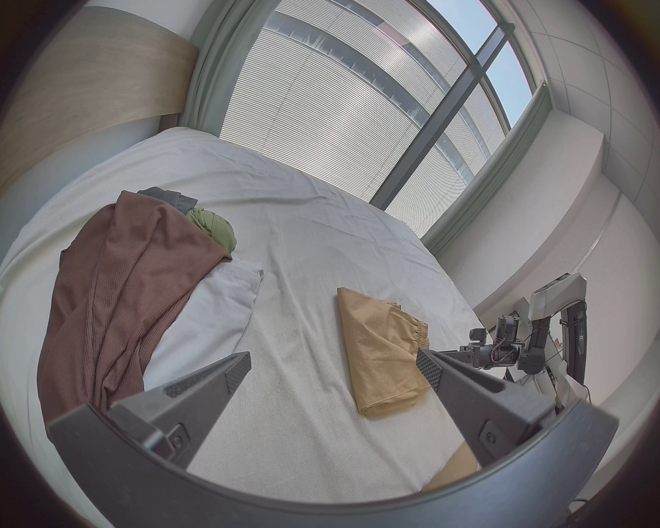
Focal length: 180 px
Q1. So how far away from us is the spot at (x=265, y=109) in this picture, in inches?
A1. 33 in

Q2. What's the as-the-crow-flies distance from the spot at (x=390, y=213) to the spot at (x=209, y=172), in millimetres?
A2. 1472 mm

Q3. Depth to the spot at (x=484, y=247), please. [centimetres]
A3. 159 cm

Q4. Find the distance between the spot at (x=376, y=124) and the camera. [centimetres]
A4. 108 cm

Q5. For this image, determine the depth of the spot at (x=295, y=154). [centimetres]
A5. 111 cm

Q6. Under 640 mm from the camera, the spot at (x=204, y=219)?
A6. yes

